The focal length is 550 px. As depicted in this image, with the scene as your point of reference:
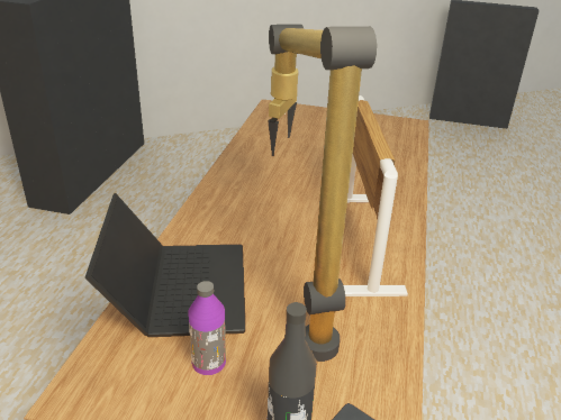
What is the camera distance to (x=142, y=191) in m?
2.87

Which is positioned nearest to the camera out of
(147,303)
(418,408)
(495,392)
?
(418,408)

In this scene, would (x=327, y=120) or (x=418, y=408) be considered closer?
(x=327, y=120)

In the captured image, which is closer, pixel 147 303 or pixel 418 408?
pixel 418 408

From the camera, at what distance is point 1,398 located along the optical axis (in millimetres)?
1796

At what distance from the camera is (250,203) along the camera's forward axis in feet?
5.32

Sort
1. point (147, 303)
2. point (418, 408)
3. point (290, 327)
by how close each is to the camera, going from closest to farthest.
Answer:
point (290, 327) → point (418, 408) → point (147, 303)

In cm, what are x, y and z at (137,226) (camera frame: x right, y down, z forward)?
(-34.5, 3.9, 134.4)

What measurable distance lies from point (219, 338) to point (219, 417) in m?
0.14

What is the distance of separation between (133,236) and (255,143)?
0.77 meters

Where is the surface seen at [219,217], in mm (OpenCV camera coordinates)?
(-171, 20, 1557)

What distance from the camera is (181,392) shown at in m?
1.06

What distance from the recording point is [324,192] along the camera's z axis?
3.080ft

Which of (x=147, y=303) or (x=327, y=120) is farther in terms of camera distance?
(x=147, y=303)

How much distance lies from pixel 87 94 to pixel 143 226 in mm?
1503

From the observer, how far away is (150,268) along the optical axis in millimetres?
1301

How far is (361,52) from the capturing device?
79.4cm

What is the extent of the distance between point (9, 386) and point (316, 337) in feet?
4.04

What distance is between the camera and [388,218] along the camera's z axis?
117.9 centimetres

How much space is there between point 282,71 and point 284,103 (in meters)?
0.08

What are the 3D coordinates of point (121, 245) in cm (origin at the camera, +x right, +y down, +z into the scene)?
(-35.1, 7.8, 123.6)

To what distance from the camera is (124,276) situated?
1.18 metres

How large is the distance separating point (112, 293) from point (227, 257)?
34.0 centimetres
